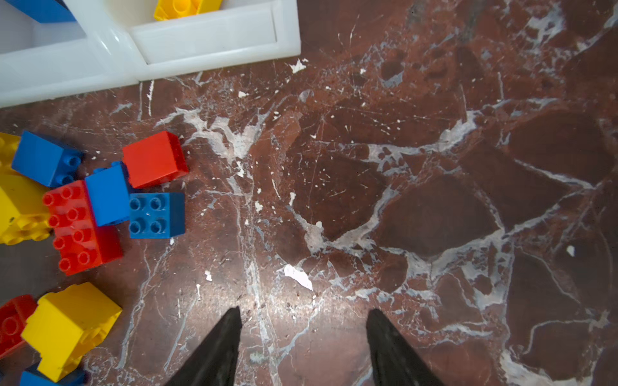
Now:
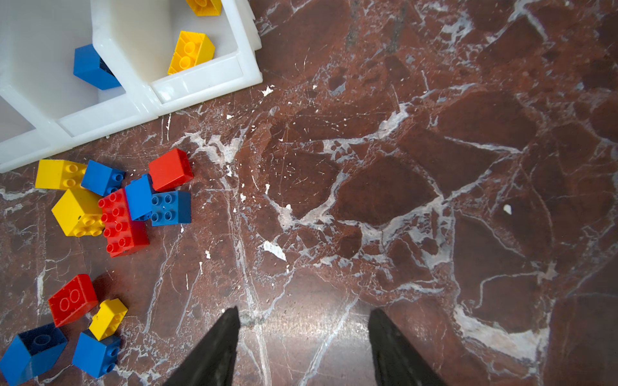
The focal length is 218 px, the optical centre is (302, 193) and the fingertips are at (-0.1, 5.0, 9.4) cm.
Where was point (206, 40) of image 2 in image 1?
out of view
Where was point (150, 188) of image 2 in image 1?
[126, 183]
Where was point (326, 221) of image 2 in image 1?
[366, 247]
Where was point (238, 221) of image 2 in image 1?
[252, 236]
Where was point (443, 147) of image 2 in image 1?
[511, 171]
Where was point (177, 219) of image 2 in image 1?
[168, 232]
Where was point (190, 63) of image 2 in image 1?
[190, 8]
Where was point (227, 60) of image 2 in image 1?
[256, 14]
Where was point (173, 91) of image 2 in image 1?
[165, 48]
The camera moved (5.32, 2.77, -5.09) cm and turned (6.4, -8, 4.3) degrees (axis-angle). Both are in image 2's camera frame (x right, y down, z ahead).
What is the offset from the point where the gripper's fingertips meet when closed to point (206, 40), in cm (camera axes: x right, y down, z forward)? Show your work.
In image 1: out of view, so can't triangulate
Depth ≈ 23.2 cm
Right of the camera ≈ -10.2 cm
Down from the camera ≈ -15.4 cm
Offset = (right, down, depth) − fingertips = (-10.2, -15.4, 23.2) − (-0.1, 5.0, 9.4) = (-10.1, -20.4, 13.8) cm
Is that point where the fingertips would close? no
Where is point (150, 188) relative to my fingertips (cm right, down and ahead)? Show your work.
In image 1: (126, 183)
Lens distortion: small
Without the rotation = (126, 183) rotated by (-6.4, 8, -4.3) degrees = (171, 218)
Parallax in y = 218 − 188 = 30 px
Pixels from centre = 218 − 193 = 25 px
Depth = (focal length × move down − pixels from centre × move ahead) / parallax = (218 × 2.77 − 25 × (-5.09)) / 30 = (603.86 − (-127.25)) / 30 = 731.11 / 30 = 24.4 cm
Right of the camera = (x − centre x) × depth / focal length = (150 − 302) × 24.4 / 218 = -17.0 cm
Down from the camera = (y − centre y) × depth / focal length = (188 − 193) × 24.4 / 218 = -0.6 cm
Offset = (right, down, depth) − fingertips = (-17.0, -0.6, 24.4) − (-0.1, 5.0, 9.4) = (-16.9, -5.6, 15.0) cm
Is that point where the fingertips would close? no
